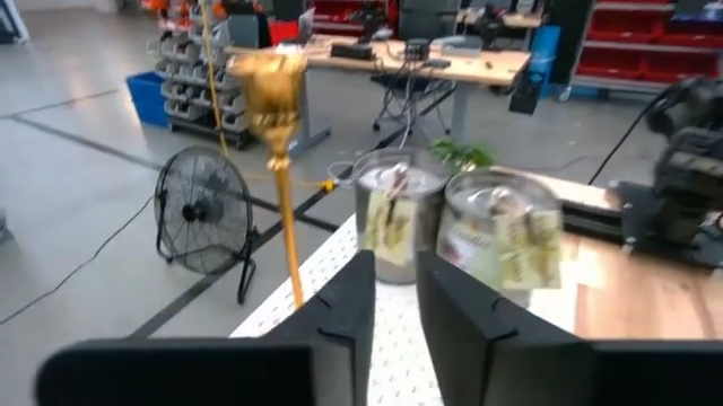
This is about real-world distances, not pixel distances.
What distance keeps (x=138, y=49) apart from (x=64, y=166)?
3494 mm

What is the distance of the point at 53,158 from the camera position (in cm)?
269.4

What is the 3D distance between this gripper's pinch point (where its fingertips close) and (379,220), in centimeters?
15.5

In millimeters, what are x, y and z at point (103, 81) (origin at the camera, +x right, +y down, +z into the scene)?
(-3061, -1466, 4241)

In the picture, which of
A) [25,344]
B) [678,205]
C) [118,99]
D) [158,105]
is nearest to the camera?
[678,205]

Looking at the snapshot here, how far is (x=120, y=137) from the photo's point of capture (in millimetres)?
3030

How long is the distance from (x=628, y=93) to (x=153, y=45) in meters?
4.57

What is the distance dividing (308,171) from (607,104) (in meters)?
3.27

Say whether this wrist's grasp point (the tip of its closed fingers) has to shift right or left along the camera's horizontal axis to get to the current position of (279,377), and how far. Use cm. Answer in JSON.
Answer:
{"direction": "left", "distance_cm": 1.8}

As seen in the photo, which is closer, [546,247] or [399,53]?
[546,247]

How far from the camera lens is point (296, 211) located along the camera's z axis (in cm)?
215.4

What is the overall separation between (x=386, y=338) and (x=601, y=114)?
4.10 meters

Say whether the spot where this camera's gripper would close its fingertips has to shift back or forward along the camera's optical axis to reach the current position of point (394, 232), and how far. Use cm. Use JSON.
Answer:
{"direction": "forward", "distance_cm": 15.0}

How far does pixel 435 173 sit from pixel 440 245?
0.06m

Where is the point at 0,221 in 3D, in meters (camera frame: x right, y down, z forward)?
(-1.908, 0.079, 1.901)

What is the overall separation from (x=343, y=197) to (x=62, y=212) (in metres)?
1.65

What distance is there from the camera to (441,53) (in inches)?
85.62

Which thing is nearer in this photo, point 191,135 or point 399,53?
point 399,53

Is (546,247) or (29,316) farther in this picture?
(29,316)

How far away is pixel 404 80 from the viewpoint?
8.410ft

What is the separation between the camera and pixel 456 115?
7.461 ft

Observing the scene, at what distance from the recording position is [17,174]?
97.58 inches

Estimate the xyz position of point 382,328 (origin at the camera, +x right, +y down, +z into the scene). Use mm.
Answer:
(13, 90, 269)

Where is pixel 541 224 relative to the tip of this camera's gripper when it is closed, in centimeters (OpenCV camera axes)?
(9.4, -0.8, 10.5)

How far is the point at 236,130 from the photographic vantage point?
2.74 metres

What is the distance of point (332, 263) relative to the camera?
0.33 metres

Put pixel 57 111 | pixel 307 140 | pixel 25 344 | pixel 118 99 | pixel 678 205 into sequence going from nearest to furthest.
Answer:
pixel 678 205
pixel 25 344
pixel 307 140
pixel 57 111
pixel 118 99
